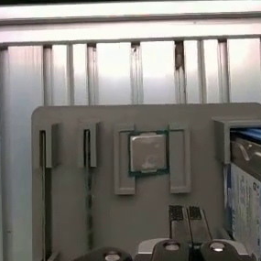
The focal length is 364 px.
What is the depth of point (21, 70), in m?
0.326
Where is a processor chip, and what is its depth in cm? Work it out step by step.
Position in the image: (147, 153)
Opposite edges: (147, 132), (147, 173)
Span in the image = 173 - 132 = 41 px
Real span: about 3.5 cm
Depth = focal length * real span / span in the image = 364 * 3.5 / 41 = 31.1 cm
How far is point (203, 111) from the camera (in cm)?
32.2
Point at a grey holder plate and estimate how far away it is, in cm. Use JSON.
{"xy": [73, 119], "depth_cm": 31.7}
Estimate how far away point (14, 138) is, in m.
0.322
